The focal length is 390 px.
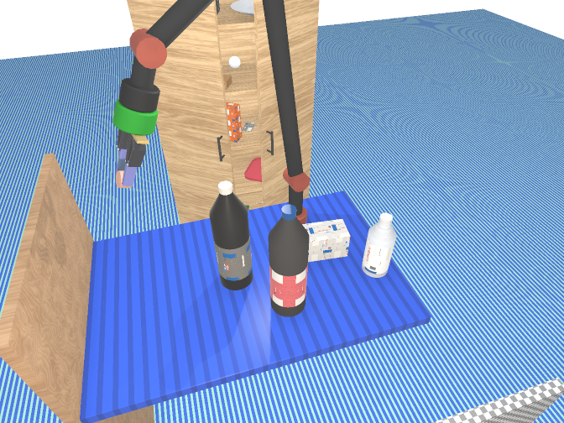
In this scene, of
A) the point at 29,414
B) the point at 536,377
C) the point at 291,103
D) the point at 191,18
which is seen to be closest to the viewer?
the point at 191,18

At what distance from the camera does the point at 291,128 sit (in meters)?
0.973

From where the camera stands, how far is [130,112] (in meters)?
0.750

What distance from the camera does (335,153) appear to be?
2892mm

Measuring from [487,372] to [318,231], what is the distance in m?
1.131

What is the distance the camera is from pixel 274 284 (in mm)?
894

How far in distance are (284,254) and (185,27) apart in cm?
47.7

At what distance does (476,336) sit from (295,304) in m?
1.229

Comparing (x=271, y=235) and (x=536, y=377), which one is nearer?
(x=271, y=235)

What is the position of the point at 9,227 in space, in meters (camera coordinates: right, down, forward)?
(-1.617, 0.098, 2.302)

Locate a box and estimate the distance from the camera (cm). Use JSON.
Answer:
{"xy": [327, 240], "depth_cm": 104.4}

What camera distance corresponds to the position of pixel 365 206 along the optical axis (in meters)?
2.438

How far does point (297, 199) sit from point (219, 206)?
337 mm

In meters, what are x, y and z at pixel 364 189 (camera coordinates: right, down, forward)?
(0.543, -0.145, 2.565)

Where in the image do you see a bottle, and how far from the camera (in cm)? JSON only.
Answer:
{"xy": [288, 263], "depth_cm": 82.5}

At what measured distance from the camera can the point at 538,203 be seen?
2449 millimetres

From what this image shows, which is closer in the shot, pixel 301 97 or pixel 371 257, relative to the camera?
pixel 371 257

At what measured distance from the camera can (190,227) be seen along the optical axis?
1193 millimetres

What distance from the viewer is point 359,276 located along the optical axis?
1.049 meters
